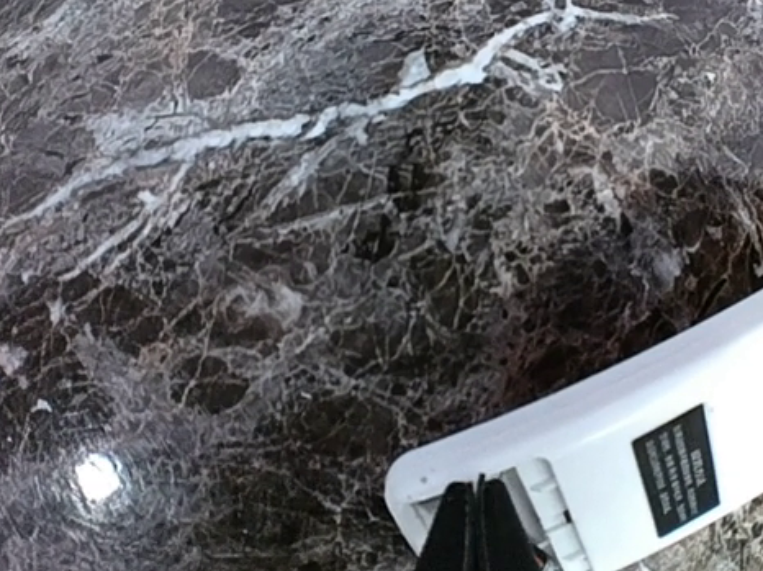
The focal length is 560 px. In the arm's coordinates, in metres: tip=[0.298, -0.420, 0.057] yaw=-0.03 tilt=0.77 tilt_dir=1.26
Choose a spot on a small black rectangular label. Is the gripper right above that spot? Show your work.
Small black rectangular label: pixel (677, 463)
Spot straight below the gripper: (478, 503)
Offset right in the image ~ 0.044 m
Offset up in the image ~ 0.002 m
Image right, in the arm's axes = (cos(yaw), sin(yaw)) = (cos(-0.03), sin(-0.03)) = (1.000, -0.030)
Image up, in the arm's axes = (-sin(yaw), cos(yaw)) = (0.030, 1.000)
Move = offset right * image right + offset up * image up = 0.044 * (1.000, -0.030) + 0.002 * (0.030, 1.000) = (0.044, 0.001) m
Target = tip + move = (0.298, -0.420) + (0.044, 0.001) = (0.342, -0.419) m
Length of the move = sqrt(0.044**2 + 0.001**2) = 0.044 m
Lined up (within 0.02 m)? 0.044 >= 0.02, so no
